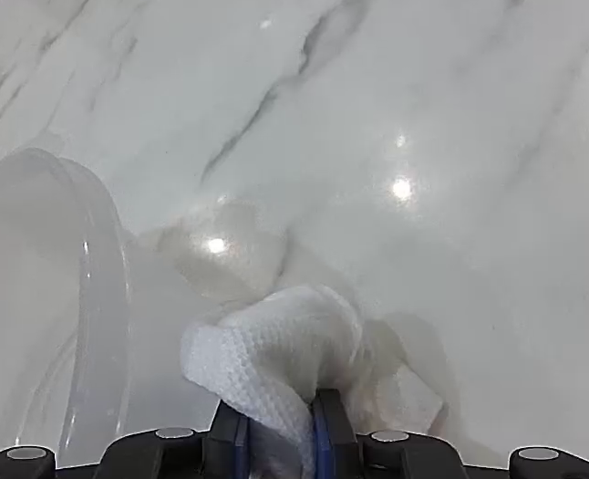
Estimate depth: the spot at (480, 231). Roughly is fine.
Answer:
18 cm
The spot at (401, 102) — depth? Roughly is fine.
Answer:
22 cm
How far is the spot at (574, 366) from me, looking through this camera? Roughly is fine.
Answer:
15 cm
